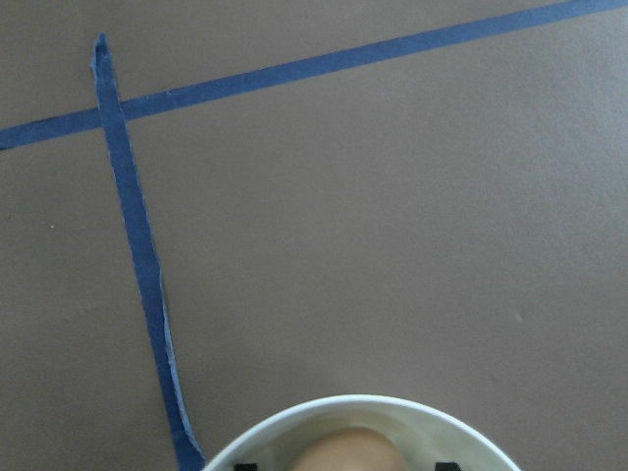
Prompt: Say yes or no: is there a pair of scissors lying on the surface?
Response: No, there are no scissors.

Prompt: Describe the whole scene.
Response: A plain grayish-brown surface fills most of the view, with two strips of blue tape crossing near the upper left. At the bottom edge is part of a round white container with a smooth, rounded tan object inside it. Two small dark tips are partly visible at the bottom, on either side of the tan object.

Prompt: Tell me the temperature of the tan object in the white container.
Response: I can't tell its temperature from a photo.

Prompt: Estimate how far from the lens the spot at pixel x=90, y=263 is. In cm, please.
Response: 18.4 cm

